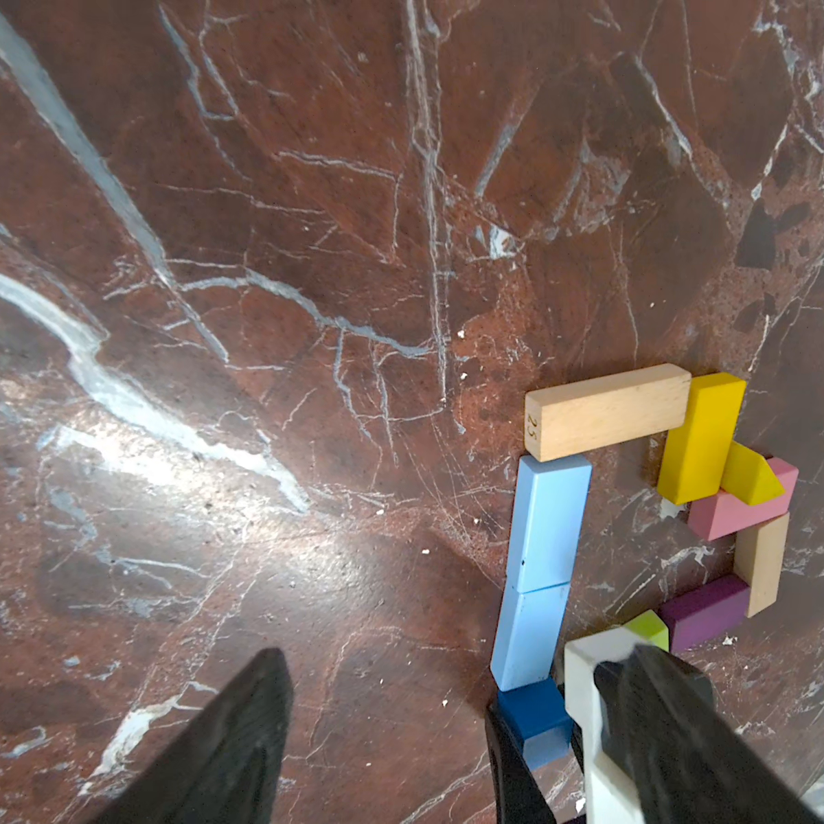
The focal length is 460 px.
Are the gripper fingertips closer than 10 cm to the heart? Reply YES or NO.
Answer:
NO
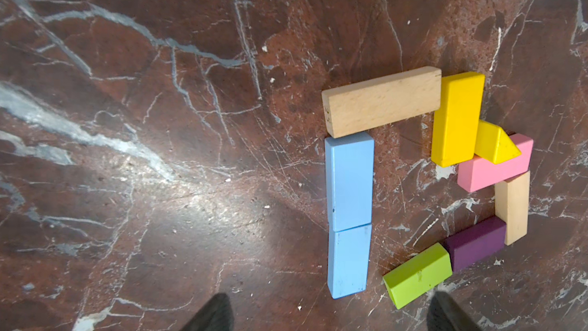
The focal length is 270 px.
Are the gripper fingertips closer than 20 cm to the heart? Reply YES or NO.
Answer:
YES
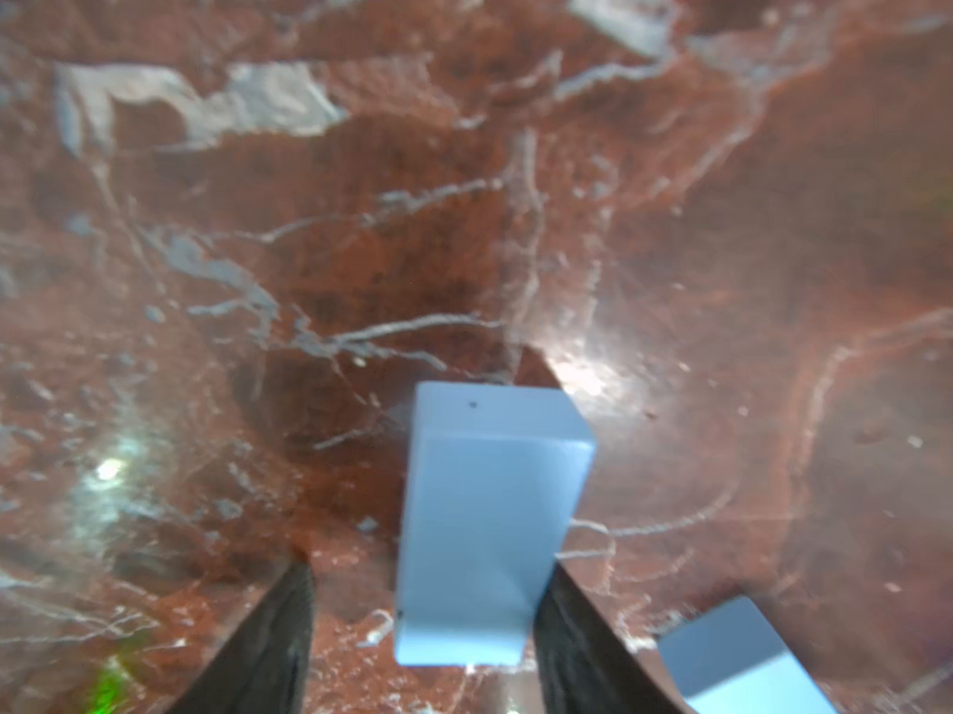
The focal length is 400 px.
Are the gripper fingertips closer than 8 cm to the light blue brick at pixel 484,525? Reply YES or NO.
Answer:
YES
